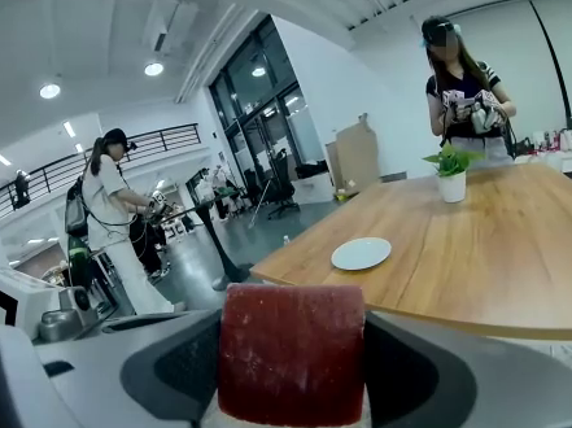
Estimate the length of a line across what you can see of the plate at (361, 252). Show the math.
True size ≈ 15.1 cm
Opposite edges: (332, 254), (389, 254)
Size in pixels = 389 - 332 = 57 px
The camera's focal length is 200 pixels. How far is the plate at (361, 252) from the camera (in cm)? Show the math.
Depth = focal length × true size / size in pixels = 200 × 15.1 / 57 = 53.0 cm
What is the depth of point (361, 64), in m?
2.56
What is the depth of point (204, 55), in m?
4.19
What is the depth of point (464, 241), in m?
0.37
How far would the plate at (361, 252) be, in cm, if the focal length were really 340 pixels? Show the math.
Depth = focal length × true size / size in pixels = 340 × 15.1 / 57 = 90.1 cm
